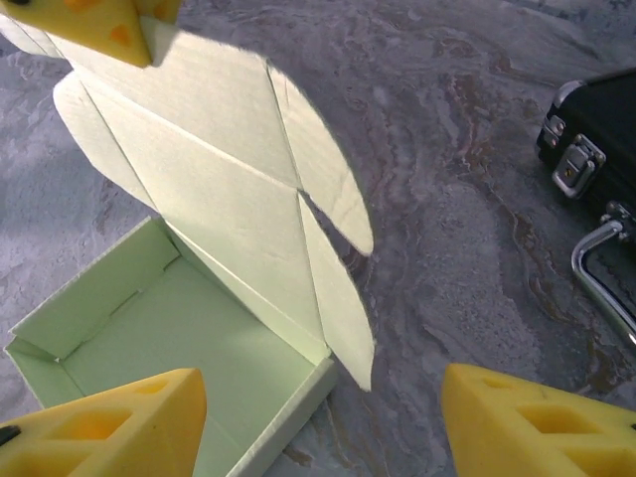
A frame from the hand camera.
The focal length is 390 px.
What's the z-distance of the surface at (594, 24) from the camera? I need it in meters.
0.433m
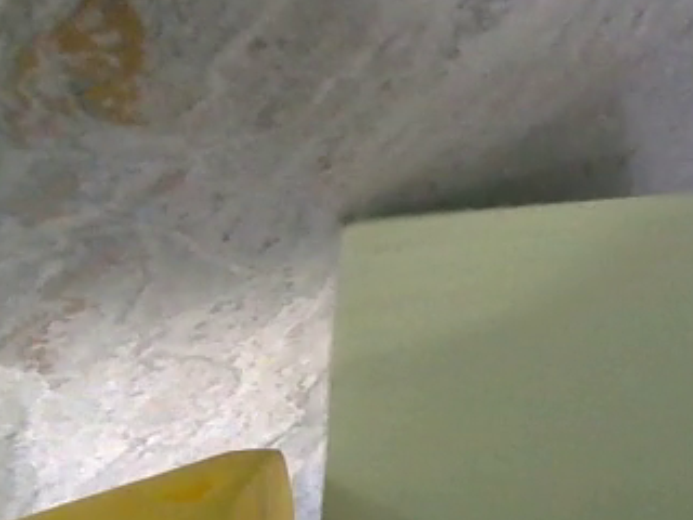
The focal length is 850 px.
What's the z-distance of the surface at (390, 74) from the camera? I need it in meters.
0.072m
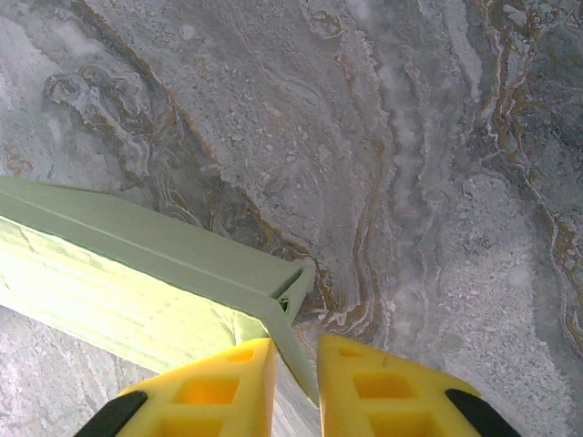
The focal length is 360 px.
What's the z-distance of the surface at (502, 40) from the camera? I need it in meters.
0.215m
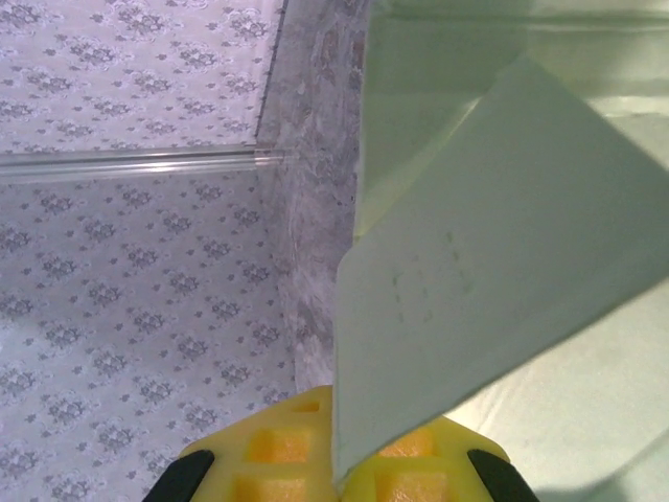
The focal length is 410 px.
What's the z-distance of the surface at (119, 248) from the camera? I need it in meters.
0.721m
